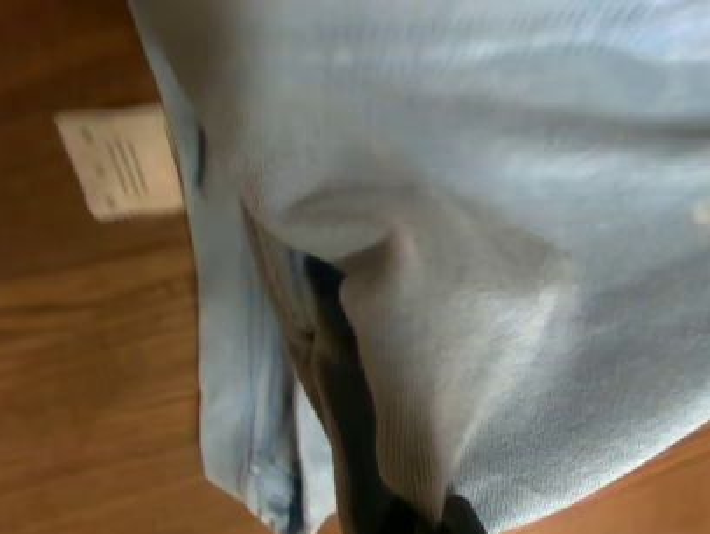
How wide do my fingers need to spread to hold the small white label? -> about 0.023 metres
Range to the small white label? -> about 0.136 metres
